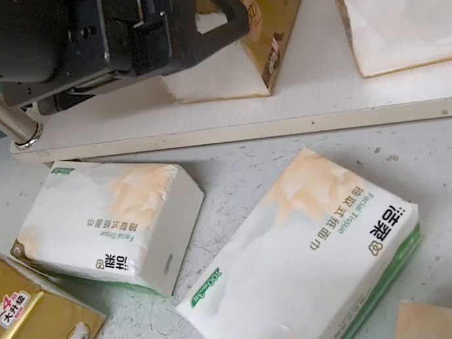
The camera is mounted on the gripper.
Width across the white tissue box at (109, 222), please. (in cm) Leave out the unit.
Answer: 8.9
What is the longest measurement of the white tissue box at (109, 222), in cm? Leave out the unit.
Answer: 14.1
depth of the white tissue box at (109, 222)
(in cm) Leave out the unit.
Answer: 33.9
